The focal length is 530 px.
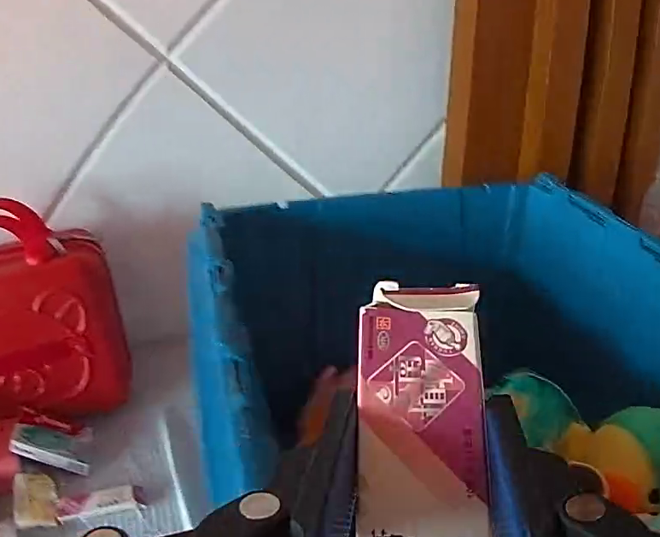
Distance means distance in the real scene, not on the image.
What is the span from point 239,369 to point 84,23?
571 mm

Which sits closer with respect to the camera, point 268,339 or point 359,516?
point 359,516

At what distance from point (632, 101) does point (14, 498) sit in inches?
46.23

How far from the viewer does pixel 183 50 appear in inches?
26.20

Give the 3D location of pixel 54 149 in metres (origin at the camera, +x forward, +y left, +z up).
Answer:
(0.650, 0.392, 0.163)

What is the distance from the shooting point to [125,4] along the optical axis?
606 millimetres

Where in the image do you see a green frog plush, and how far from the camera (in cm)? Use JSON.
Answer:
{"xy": [658, 448], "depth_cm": 30.7}

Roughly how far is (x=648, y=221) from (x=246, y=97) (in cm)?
84.2

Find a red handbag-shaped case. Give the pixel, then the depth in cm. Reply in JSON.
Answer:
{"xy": [18, 328], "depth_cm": 55.1}

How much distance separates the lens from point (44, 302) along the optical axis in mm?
559

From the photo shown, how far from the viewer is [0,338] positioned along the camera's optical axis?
54.3cm

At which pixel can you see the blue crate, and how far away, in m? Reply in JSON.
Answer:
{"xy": [590, 251], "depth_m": 0.500}

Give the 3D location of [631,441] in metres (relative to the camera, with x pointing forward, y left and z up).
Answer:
(0.321, -0.215, -0.128)

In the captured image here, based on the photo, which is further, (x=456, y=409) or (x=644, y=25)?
(x=644, y=25)

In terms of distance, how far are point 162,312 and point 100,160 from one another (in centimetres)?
26.2

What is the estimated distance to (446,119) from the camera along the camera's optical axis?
0.87 metres

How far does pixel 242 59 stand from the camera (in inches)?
27.69

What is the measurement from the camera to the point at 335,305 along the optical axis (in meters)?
0.58

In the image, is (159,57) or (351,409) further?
(159,57)

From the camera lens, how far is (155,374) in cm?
74.3
